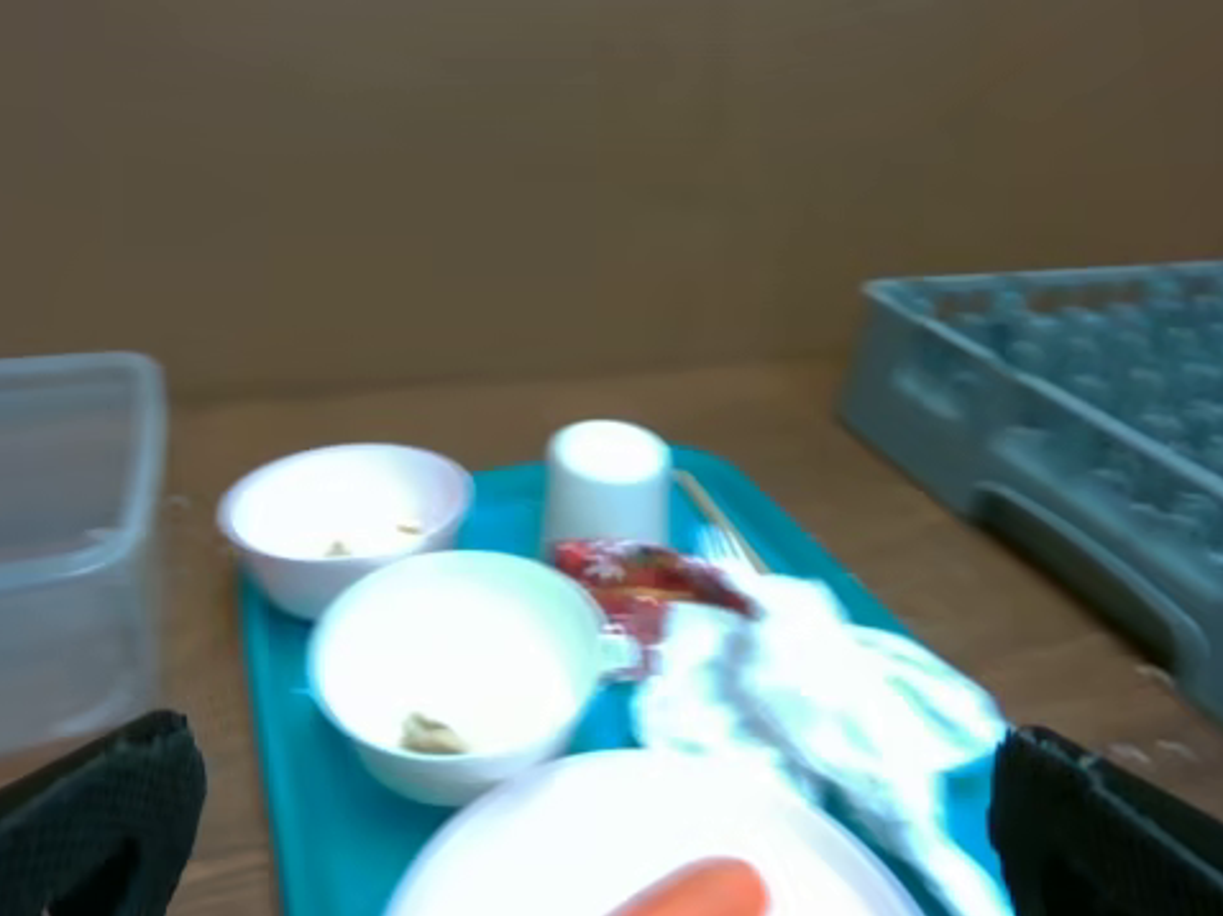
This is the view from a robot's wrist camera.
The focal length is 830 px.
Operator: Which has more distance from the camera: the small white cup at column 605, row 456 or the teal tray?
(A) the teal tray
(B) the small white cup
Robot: B
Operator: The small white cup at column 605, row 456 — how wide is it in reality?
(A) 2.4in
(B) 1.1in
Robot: A
